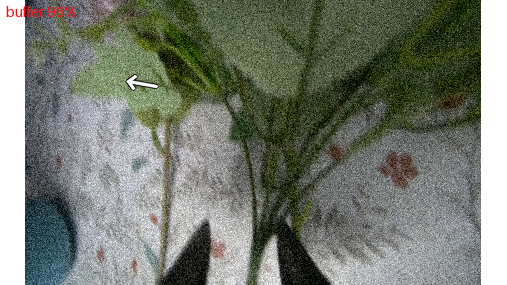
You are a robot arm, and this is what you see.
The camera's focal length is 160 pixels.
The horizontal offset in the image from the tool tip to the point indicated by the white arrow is 6.3 cm to the left.
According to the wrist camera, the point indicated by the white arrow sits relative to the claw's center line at 7.4 cm up.
